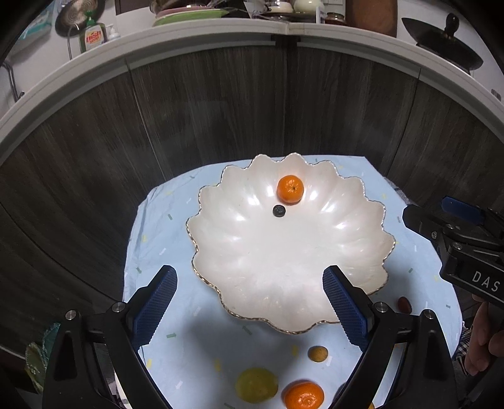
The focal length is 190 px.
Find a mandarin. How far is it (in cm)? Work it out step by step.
Pixel: (290, 189)
Edge pixels: (290, 175), (290, 205)
Size in pixels = 205 - 175 = 30 px
Physical size ≈ 5.1 cm
Depth = focal length · physical size / size in pixels = 190 · 5.1 / 30 = 32.3 cm
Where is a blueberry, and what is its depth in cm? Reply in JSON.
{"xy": [279, 211], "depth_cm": 31.6}
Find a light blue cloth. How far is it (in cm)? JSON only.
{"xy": [176, 349], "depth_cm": 19.3}
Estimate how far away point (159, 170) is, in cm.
42.2
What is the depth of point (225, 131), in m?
0.491
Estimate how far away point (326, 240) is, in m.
0.289
